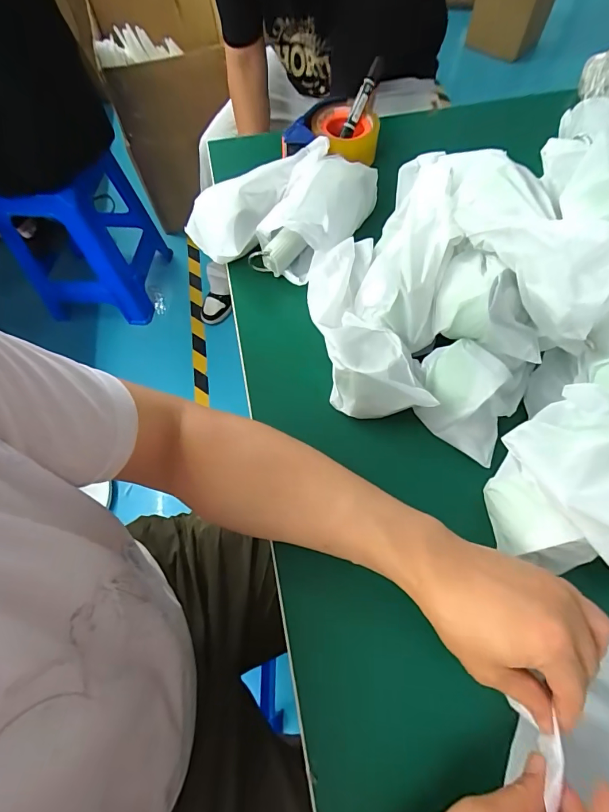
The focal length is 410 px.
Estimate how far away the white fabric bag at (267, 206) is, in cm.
51.2
